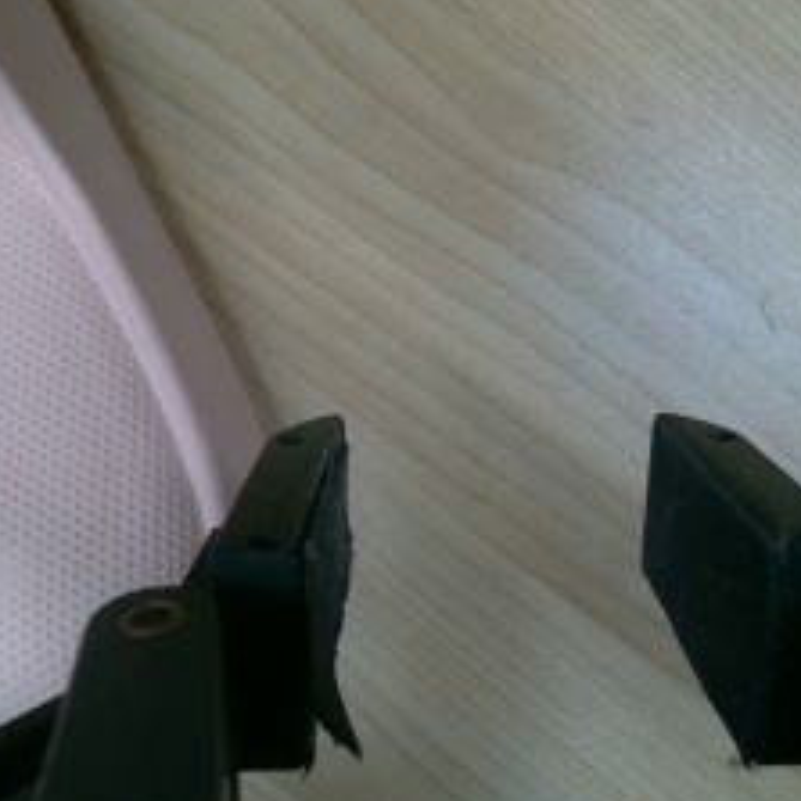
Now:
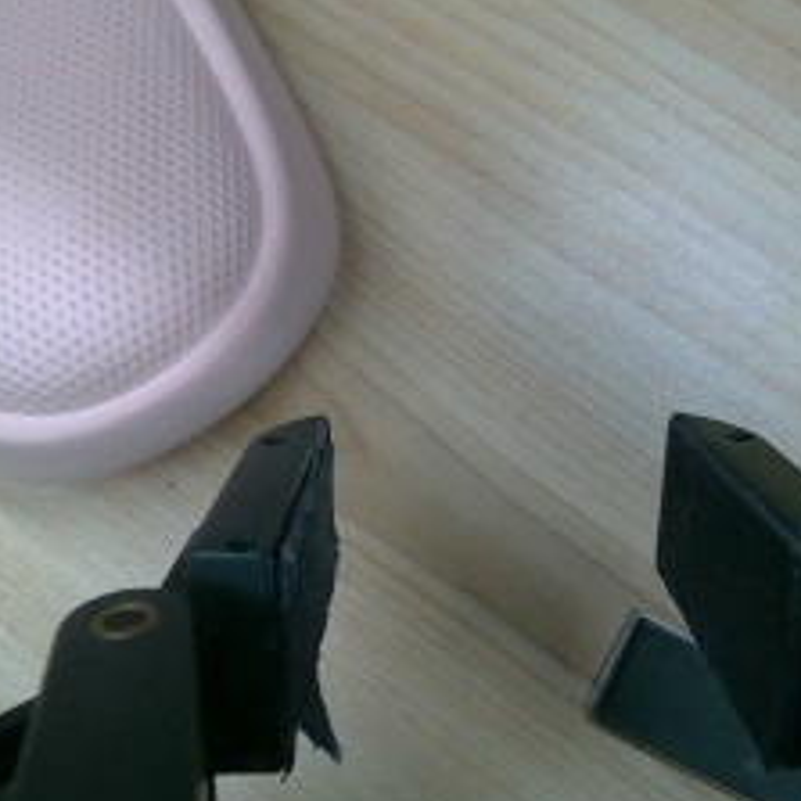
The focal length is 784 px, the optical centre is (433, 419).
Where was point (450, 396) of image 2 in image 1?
[384, 678]
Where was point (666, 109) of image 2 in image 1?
[609, 402]
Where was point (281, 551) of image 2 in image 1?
on the gripper
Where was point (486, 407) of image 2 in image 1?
[416, 690]
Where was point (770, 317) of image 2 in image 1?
hidden
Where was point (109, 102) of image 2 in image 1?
[63, 458]
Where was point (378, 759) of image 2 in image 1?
out of view
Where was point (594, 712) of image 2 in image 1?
out of view
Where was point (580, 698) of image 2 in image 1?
out of view
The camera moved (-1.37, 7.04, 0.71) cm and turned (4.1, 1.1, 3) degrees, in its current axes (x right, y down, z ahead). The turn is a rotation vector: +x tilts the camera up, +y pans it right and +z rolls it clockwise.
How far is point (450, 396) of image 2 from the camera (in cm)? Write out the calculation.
In image 1: (384, 678)
Lens distortion: small
Without the rotation = (384, 678) rotated by (-4.1, -1.1, -3) degrees = (383, 745)
Shift in y = 745 − 396 = 349 px
Pixels from centre = 745 − 419 = 326 px
Depth = (focal length × move down − pixels from centre × move ahead) / shift = (784 × 7.04 − 326 × 0.71) / 349 = (5519.36 − 231.46) / 349 = 5287.9 / 349 = 15.2 cm
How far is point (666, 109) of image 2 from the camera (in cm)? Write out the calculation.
In image 1: (609, 402)
Lens distortion: small
Without the rotation = (609, 402) rotated by (-4.1, -1.1, -3) degrees = (594, 449)
Shift in y = 449 − 109 = 340 px
Pixels from centre = 449 − 419 = 30 px
Depth = (focal length × move down − pixels from centre × move ahead) / shift = (784 × 7.04 − 30 × 0.71) / 340 = (5519.36 − 21.3) / 340 = 5498.06 / 340 = 16.2 cm
